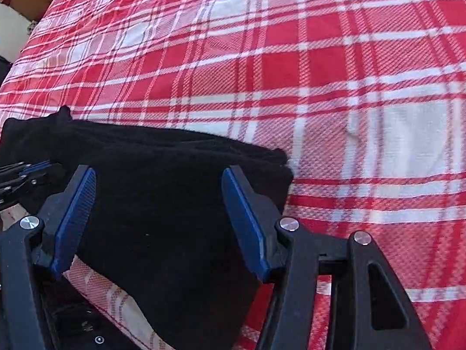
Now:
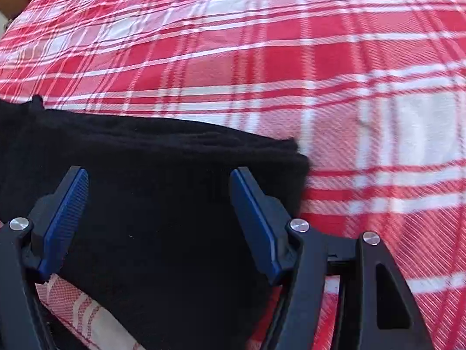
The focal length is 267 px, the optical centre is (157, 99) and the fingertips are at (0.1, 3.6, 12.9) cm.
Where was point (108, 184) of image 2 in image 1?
[122, 185]
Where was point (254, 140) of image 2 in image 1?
[250, 150]
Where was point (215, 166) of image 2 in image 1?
[213, 169]
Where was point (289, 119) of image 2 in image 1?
[283, 128]
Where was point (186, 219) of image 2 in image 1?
[190, 221]
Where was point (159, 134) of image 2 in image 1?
[170, 141]
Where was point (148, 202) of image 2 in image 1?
[160, 207]
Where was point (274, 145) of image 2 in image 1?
[266, 155]
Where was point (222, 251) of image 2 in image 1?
[219, 250]
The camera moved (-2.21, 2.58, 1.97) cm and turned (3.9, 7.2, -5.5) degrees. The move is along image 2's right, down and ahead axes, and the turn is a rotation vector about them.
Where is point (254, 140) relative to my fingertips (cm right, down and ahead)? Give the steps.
Match in image 1: (250, 150)
Lens distortion: small
Without the rotation = (250, 150) rotated by (-3.9, -7.2, 5.5) degrees = (209, 174)
Shift in x = 209 − 254 = -45 px
Pixels from centre = 209 − 157 = 52 px
Depth = (focal length × move right − pixels from centre × move ahead) / shift = (267 × (-2.21) − 52 × 1.97) / (-45) = (-590.07 − 102.44) / (-45) = -692.51 / (-45) = 15.4 cm
Right of the camera ≈ 5.9 cm
Down from the camera ≈ 2.5 cm
From the fingertips = (right, down, depth) − fingertips = (5.9, 2.5, 15.4) − (0.1, 3.6, 12.9) = (5.8, -1.1, 2.5) cm
Between the fingers? no
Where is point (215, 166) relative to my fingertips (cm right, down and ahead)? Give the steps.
Match in image 1: (213, 169)
Lens distortion: small
Without the rotation = (213, 169) rotated by (-3.9, -7.2, 5.5) degrees = (172, 191)
Shift in x = 172 − 215 = -43 px
Pixels from centre = 172 − 157 = 15 px
Depth = (focal length × move right − pixels from centre × move ahead) / shift = (267 × (-2.21) − 15 × 1.97) / (-43) = (-590.07 − 29.55) / (-43) = -619.62 / (-43) = 14.4 cm
Right of the camera ≈ 3.2 cm
Down from the camera ≈ 3.8 cm
From the fingertips = (right, down, depth) − fingertips = (3.2, 3.8, 14.4) − (0.1, 3.6, 12.9) = (3.1, 0.2, 1.5) cm
Between the fingers? maybe
